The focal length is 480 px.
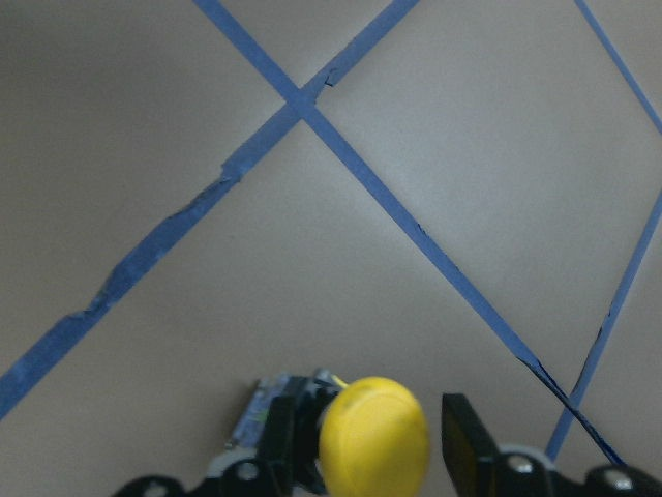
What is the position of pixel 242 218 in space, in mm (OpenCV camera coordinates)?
(-41, -12, 209)

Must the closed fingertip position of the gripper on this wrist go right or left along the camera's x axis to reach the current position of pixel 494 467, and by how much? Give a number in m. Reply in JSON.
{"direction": "right", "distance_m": 0.026}

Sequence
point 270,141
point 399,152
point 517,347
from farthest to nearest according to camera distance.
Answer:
point 517,347
point 399,152
point 270,141

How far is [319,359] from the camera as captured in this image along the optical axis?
0.716 ft

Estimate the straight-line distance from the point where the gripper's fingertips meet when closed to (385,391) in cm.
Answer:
1.5

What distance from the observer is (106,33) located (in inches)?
7.49

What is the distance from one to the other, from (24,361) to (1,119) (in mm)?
87

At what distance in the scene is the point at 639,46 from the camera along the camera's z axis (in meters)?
0.374

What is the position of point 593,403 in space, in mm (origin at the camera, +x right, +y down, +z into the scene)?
(162, 100, 301)

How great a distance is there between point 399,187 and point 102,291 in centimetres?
14.8

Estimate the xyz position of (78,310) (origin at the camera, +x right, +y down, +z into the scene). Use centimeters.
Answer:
(-9.5, 2.4, 17.6)

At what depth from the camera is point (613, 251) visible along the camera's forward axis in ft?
1.081

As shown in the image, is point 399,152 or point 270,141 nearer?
point 270,141

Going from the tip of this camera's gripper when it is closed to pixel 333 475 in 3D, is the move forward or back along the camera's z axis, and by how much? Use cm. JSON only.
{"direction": "back", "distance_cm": 1.9}

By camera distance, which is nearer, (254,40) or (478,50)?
(254,40)

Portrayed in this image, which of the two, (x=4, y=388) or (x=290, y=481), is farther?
(x=4, y=388)

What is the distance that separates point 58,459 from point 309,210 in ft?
0.452

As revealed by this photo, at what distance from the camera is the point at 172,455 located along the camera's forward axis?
185 millimetres

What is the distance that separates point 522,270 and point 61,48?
257 mm

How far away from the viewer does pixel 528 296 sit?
0.285 metres

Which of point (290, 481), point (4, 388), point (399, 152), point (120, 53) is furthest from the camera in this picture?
point (399, 152)

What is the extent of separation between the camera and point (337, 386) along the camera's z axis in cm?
21.2

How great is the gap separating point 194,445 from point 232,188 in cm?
10.6

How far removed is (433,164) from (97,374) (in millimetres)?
190

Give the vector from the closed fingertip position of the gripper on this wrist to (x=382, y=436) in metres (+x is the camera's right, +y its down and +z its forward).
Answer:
(0.003, -0.001, -0.013)

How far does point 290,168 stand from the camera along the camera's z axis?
222mm

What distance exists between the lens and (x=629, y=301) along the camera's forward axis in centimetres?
33.1
